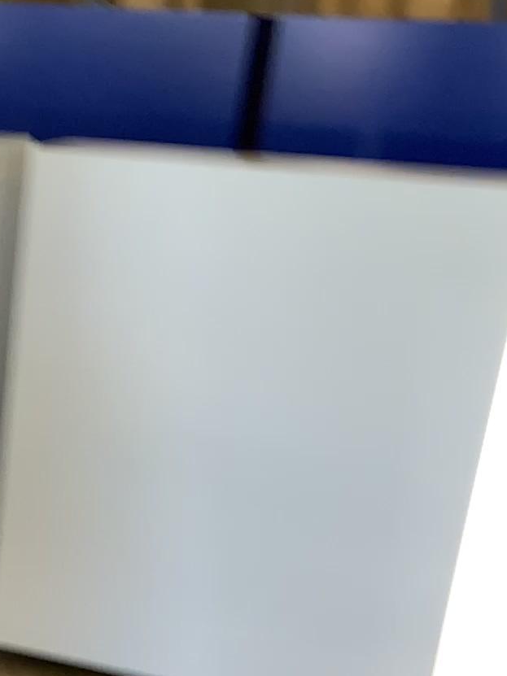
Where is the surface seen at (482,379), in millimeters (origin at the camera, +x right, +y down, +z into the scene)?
(416, 76, 2399)

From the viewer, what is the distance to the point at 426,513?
250 centimetres

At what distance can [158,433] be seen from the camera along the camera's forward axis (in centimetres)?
264

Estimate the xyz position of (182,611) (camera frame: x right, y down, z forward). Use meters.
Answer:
(-0.15, 0.58, 2.73)

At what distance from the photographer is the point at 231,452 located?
2.60 meters

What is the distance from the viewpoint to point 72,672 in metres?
2.87

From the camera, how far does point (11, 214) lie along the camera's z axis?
2614 millimetres

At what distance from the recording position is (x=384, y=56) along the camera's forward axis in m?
3.95

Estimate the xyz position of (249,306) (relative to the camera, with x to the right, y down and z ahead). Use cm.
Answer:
(-1, -6, 251)

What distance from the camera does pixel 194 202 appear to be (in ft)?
8.15

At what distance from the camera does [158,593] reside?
8.98ft

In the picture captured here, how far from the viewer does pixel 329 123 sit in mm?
4031
